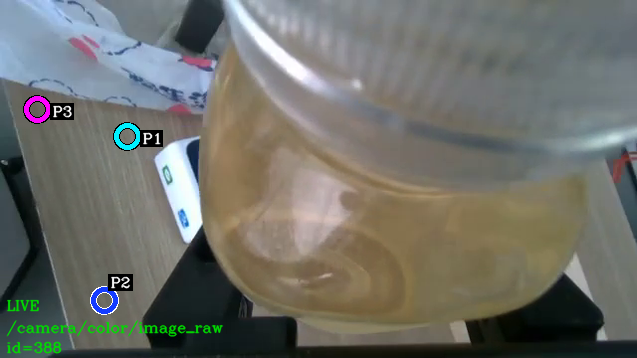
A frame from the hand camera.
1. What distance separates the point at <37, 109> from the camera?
Around 0.281 m.
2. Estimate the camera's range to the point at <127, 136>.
Depth: 0.321 m.
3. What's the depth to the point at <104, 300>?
Its depth is about 0.282 m.
